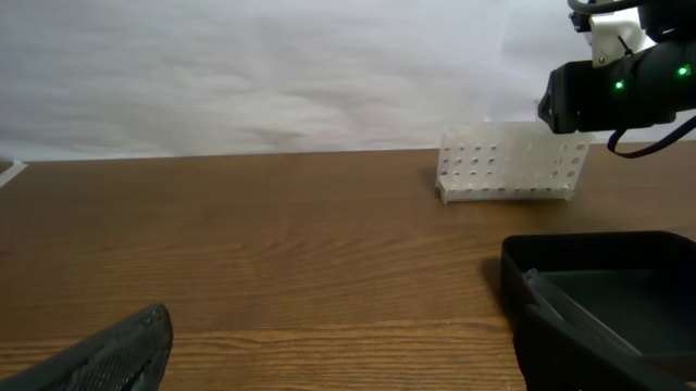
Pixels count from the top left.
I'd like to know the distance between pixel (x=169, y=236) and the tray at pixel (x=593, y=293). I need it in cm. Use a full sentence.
The distance from pixel (x=169, y=236) to the tray at pixel (x=593, y=293) is 46.5 cm.
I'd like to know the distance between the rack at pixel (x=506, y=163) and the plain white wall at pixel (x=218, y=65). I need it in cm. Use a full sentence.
The distance from the rack at pixel (x=506, y=163) to the plain white wall at pixel (x=218, y=65) is 45.3 cm.
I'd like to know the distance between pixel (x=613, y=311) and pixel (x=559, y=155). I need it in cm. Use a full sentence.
The distance from pixel (x=613, y=311) to pixel (x=559, y=155) is 21.1 cm.
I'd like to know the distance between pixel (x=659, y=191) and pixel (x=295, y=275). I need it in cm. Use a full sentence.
The distance from pixel (x=659, y=191) to pixel (x=295, y=275) is 52.5 cm.
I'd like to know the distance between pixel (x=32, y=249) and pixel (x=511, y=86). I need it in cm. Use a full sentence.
The distance from pixel (x=32, y=249) to pixel (x=511, y=86) is 72.3 cm.
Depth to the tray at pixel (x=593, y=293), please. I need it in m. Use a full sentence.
Along the camera's viewing axis, the tray at pixel (x=593, y=293) is 0.334 m out.
